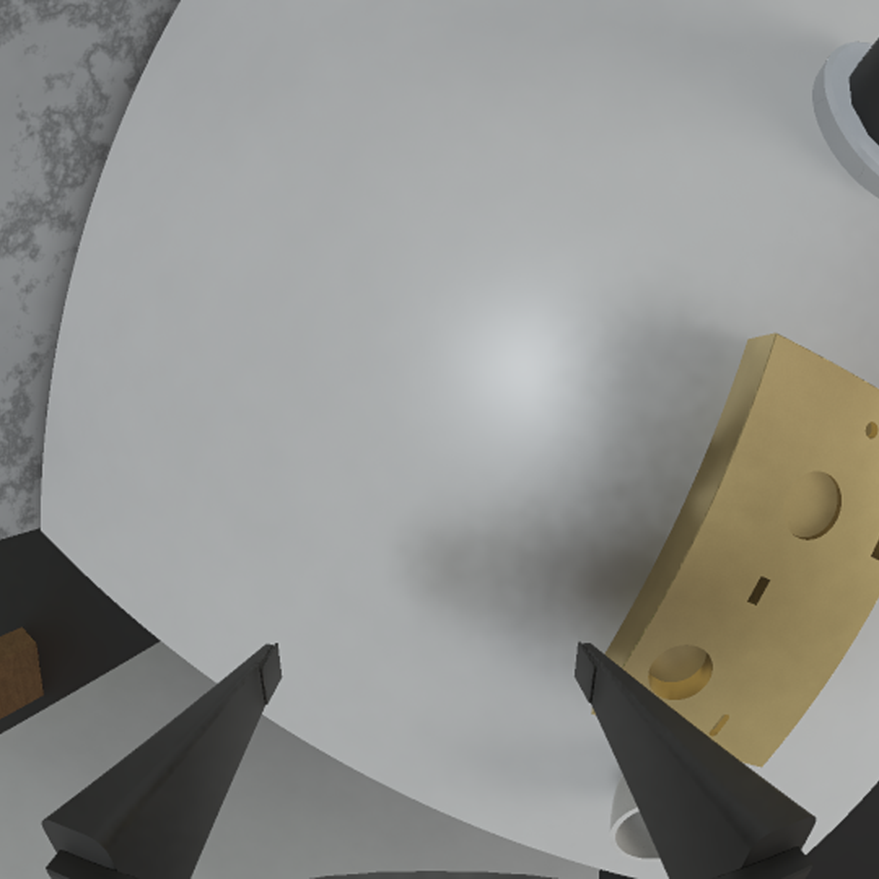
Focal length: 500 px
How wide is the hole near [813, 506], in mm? 28
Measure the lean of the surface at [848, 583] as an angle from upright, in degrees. 90
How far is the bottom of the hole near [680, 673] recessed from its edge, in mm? 15
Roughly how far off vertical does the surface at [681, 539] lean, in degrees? 0
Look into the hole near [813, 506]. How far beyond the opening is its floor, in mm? 4
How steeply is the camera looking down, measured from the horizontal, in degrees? 72
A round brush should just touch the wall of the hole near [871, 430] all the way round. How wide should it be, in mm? 7
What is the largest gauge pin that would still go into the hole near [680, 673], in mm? 29
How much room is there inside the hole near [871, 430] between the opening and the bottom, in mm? 5
